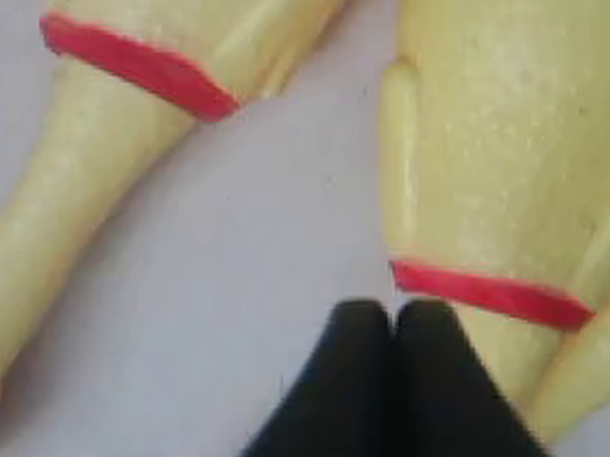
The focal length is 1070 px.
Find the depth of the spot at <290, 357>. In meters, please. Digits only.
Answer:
0.312
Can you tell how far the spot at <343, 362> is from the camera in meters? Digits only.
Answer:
0.101
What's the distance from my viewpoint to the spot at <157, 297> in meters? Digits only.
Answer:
0.313
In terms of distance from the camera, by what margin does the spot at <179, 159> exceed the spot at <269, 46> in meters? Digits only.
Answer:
0.044
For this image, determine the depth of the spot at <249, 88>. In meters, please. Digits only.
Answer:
0.276
